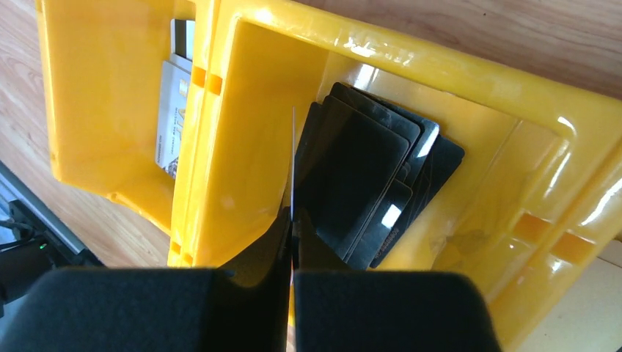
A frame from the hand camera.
what is distance of the point at (x=606, y=280) to the camera -> I'd say 5.4 in.
how far away is the point at (x=451, y=205) from the camera in this shot -> Depth: 6.4 in.
Depth reading at the point at (x=247, y=221)? -> About 6.9 in.
